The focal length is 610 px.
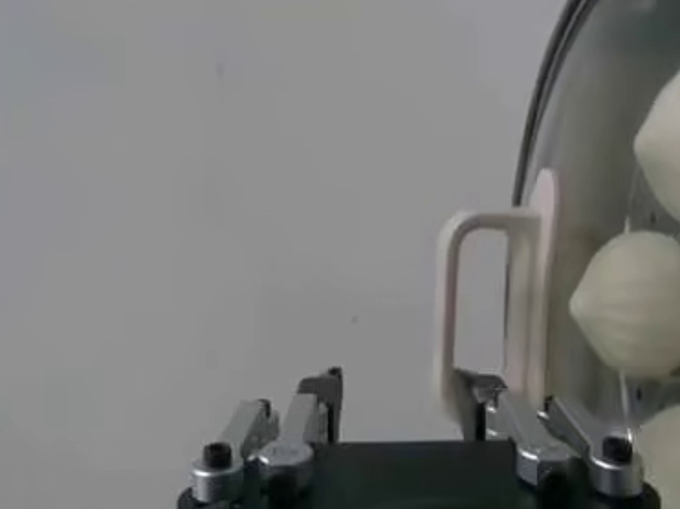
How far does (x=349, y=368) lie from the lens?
56.3cm

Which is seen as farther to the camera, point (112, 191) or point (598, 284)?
point (112, 191)

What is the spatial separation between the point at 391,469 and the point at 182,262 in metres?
0.45

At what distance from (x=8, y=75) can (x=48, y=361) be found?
0.907 ft

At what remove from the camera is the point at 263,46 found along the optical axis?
56.6cm

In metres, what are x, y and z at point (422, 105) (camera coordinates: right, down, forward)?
(0.077, -0.138, 0.556)

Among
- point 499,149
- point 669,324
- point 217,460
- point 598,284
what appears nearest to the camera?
point 217,460

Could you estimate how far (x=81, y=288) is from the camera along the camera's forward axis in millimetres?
581

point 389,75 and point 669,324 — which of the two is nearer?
point 669,324

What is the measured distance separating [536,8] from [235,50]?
283 millimetres

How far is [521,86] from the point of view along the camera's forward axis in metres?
0.55

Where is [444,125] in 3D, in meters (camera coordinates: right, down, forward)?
(0.097, -0.119, 0.555)

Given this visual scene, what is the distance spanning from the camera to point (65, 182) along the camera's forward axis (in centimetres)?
58.3

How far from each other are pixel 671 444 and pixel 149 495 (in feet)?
1.55

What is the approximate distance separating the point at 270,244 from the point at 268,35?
195 mm

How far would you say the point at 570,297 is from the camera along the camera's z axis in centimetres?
34.0

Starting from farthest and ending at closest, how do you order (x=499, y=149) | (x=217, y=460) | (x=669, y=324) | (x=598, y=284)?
(x=499, y=149) > (x=598, y=284) > (x=669, y=324) > (x=217, y=460)

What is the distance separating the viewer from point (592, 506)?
0.478ft

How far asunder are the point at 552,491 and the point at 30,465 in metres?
0.57

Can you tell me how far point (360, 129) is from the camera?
559 mm

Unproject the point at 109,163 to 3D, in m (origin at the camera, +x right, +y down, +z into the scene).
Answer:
(-0.218, -0.086, 0.579)

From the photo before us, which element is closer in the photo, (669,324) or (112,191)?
(669,324)

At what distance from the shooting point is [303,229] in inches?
22.17
